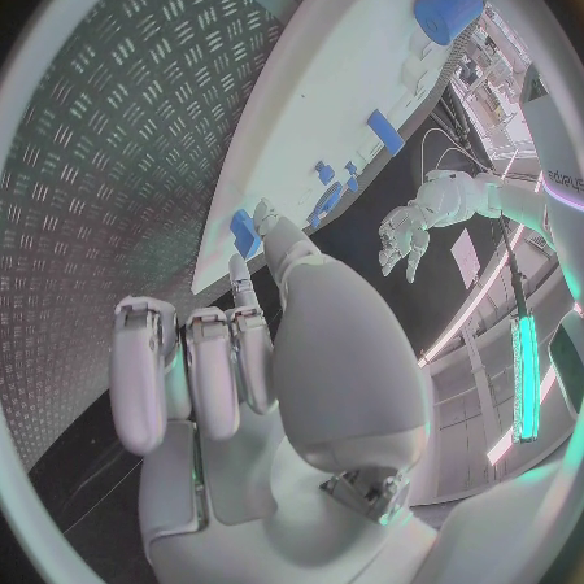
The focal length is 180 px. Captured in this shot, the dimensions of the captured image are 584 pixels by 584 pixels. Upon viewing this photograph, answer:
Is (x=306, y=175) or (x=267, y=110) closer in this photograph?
(x=267, y=110)

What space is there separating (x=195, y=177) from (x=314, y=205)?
0.238 metres

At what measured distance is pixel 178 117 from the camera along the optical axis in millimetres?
46

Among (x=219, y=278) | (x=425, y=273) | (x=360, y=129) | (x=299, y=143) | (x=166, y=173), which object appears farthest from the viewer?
(x=425, y=273)

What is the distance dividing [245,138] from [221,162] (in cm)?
2.0

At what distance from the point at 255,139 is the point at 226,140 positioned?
0.016 meters

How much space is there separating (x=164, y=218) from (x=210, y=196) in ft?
0.103

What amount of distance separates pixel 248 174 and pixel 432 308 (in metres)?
1.339

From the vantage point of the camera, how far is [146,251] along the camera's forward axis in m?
0.080

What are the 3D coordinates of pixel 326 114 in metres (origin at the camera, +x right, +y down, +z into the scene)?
(0.021, -0.085, 0.083)

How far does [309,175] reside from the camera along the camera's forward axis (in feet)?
0.446

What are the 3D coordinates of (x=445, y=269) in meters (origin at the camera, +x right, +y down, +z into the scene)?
(1.049, -0.120, 0.916)

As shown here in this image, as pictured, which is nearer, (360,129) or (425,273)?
(360,129)

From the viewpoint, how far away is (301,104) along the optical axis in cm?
6.5

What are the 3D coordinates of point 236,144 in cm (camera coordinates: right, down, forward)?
(-2.8, -6.1, 7.5)

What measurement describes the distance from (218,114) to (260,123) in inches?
0.78

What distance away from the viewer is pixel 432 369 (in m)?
2.288

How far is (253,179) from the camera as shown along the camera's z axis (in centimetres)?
8.6

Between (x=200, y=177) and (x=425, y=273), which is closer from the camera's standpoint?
(x=200, y=177)

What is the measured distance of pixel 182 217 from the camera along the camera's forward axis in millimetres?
89

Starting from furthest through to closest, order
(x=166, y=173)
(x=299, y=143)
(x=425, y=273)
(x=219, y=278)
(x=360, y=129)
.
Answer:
(x=425, y=273) > (x=219, y=278) > (x=360, y=129) > (x=299, y=143) > (x=166, y=173)

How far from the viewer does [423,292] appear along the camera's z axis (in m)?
0.977

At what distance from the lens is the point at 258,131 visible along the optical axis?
6.9 centimetres
